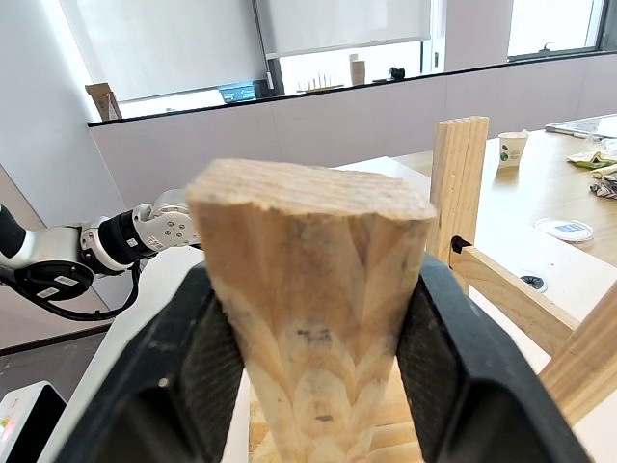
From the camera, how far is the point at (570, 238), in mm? 485 millimetres.
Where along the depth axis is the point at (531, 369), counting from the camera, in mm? 54 millimetres.
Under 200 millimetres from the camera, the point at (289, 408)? Yep.
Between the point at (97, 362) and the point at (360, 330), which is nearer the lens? The point at (360, 330).
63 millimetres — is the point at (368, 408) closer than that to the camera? Nope.
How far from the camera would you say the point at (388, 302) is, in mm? 65 millimetres.
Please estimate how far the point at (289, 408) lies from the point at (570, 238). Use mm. 591 millimetres.
